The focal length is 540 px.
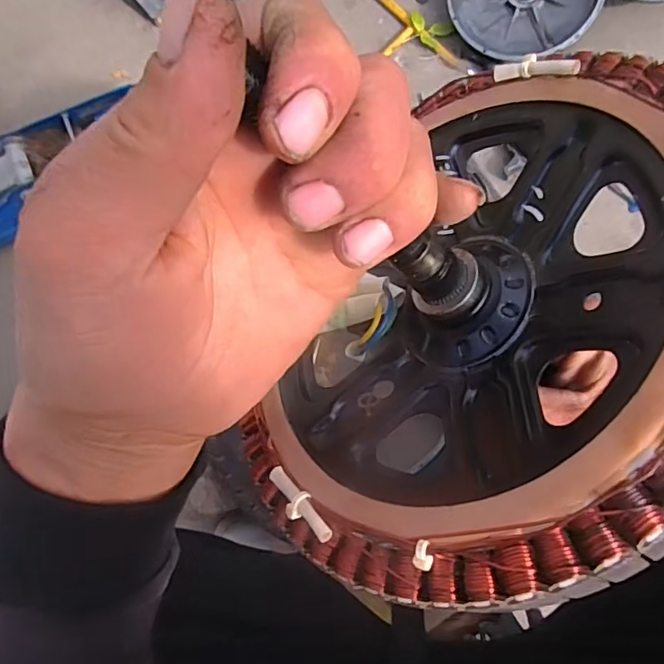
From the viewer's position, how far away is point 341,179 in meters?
0.129

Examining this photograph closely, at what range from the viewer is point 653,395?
0.412ft

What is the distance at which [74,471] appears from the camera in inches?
7.21

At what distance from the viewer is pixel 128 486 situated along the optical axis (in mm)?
190

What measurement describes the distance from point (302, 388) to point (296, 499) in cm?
5.0

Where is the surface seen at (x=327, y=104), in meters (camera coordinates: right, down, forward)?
(0.000, -0.050, 0.122)

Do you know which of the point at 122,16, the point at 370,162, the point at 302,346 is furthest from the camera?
the point at 122,16

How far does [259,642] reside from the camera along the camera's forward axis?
0.368 meters

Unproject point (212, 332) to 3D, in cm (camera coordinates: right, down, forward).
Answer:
(-3.3, 0.0, 16.0)

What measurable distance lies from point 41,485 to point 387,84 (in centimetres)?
16.3

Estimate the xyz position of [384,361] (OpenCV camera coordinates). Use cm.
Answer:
(2.2, 1.2, 21.2)

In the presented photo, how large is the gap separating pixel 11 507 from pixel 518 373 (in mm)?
183

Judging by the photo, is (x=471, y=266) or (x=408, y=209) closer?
(x=408, y=209)

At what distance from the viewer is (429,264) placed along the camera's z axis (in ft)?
0.560

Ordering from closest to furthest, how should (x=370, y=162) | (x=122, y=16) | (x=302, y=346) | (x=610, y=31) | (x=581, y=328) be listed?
(x=370, y=162), (x=581, y=328), (x=302, y=346), (x=610, y=31), (x=122, y=16)

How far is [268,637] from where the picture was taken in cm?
37.2

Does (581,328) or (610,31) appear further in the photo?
(610,31)

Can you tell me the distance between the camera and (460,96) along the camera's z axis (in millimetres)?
223

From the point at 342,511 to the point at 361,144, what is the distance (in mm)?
111

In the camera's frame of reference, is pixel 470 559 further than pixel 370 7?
No

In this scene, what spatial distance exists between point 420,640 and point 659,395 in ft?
1.209

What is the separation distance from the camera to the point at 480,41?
2.519 feet

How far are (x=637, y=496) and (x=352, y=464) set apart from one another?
92mm
